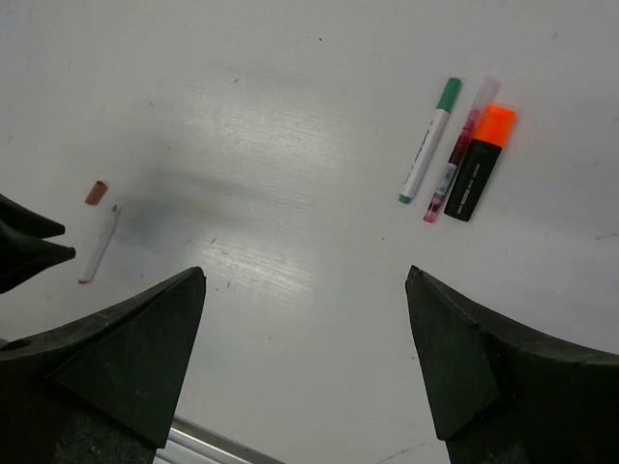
To center on the green cap at 452,89, the arm must translate right.
The axial distance from the jaws to the green cap at 452,89 is 24.3 centimeters.
